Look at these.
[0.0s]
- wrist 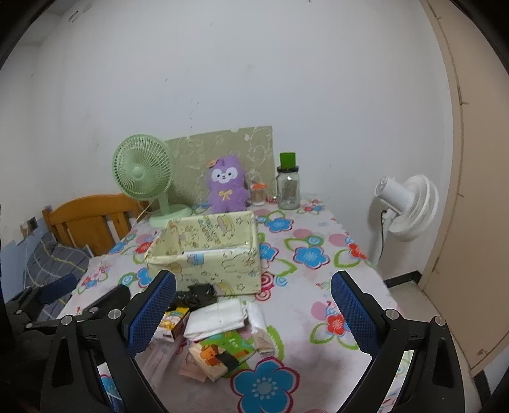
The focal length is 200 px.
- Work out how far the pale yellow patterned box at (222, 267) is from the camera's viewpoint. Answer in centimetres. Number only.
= 30.2
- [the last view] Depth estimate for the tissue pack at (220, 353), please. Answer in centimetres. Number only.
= 20.2
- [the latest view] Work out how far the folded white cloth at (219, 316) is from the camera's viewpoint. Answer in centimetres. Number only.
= 24.5
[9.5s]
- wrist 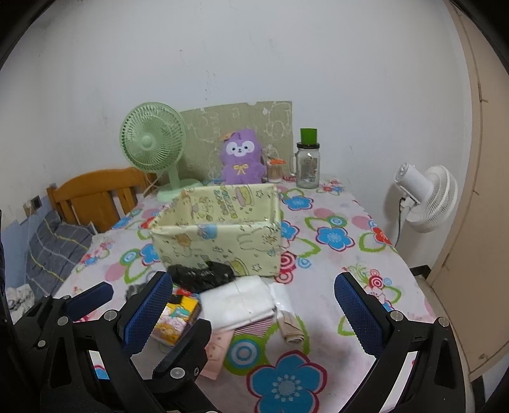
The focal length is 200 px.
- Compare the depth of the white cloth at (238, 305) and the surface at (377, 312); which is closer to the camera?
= surface at (377, 312)
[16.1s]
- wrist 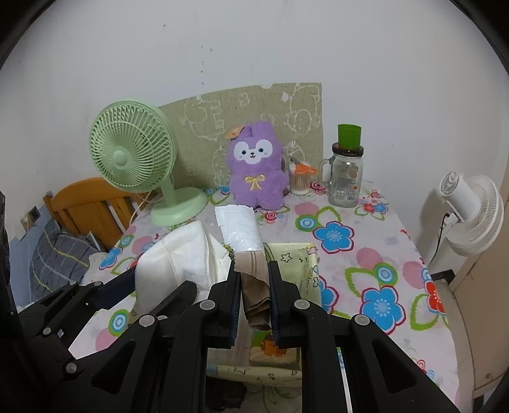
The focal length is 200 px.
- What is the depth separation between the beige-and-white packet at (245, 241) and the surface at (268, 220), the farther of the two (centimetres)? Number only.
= 31.3
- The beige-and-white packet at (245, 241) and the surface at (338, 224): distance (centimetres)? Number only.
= 32.5
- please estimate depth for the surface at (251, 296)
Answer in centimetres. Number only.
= 9.5
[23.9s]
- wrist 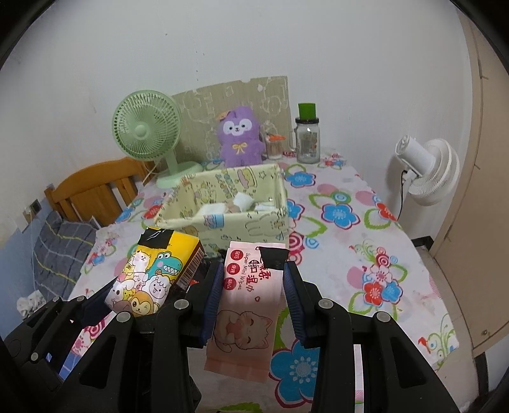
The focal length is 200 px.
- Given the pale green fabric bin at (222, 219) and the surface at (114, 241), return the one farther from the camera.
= surface at (114, 241)
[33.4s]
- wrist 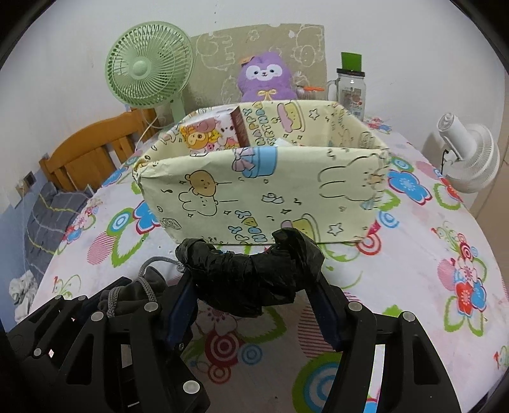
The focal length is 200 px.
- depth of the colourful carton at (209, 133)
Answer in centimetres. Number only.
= 14.6
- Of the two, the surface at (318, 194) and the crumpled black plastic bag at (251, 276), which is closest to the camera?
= crumpled black plastic bag at (251, 276)
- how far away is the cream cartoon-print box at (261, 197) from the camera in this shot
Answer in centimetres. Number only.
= 14.0
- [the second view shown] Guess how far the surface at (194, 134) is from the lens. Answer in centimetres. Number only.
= 67.5
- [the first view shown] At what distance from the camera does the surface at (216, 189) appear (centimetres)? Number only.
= 65.8
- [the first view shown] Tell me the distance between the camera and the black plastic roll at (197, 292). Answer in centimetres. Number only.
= 28.5
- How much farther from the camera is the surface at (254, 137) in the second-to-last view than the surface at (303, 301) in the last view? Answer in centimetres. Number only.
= 43.5
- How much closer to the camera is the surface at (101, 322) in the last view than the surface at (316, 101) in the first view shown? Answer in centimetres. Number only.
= 57.6
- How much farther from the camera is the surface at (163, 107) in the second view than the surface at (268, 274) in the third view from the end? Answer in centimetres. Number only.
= 33.0
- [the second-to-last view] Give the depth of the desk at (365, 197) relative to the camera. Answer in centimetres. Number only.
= 40.8
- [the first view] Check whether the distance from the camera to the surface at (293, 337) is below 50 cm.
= Yes
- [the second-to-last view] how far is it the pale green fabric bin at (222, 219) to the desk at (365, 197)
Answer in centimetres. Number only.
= 34.6
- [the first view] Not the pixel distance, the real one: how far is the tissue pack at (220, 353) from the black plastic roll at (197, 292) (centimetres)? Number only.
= 10.9
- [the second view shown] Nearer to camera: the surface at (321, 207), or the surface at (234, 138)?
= surface at (321, 207)
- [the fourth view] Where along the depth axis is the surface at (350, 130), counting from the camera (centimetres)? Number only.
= 63.6
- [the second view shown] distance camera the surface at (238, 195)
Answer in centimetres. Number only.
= 39.2
